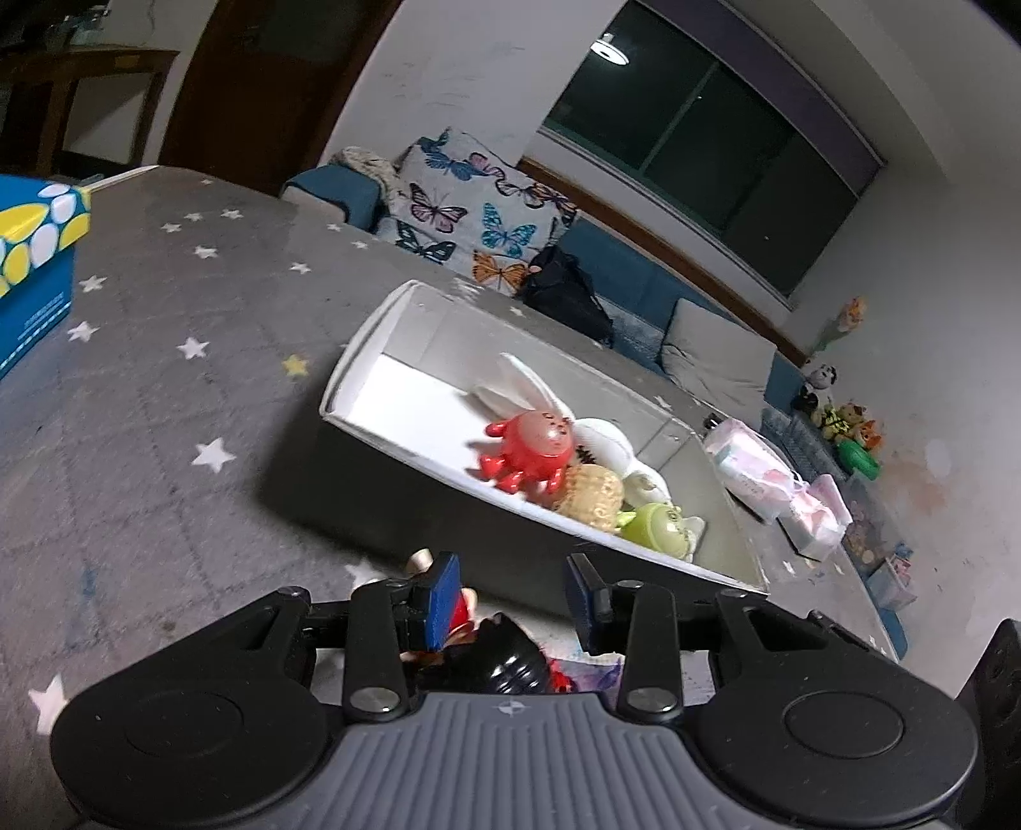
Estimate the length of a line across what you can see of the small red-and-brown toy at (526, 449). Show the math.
Actual size: about 4.7 cm
Opposite edges: (526, 481), (528, 410)
Size in pixels = sqrt((528 - 526)^2 + (481 - 410)^2) = 71 px
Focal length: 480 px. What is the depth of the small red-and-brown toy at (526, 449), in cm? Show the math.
Distance from the camera = focal length * actual size / size in pixels = 480 * 4.7 / 71 = 31.8 cm
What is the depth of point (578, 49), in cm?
141.1
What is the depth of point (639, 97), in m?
2.030
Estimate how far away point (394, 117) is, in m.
1.556
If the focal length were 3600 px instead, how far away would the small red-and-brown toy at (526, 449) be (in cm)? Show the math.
Distance from the camera = focal length * actual size / size in pixels = 3600 * 4.7 / 71 = 238.3 cm
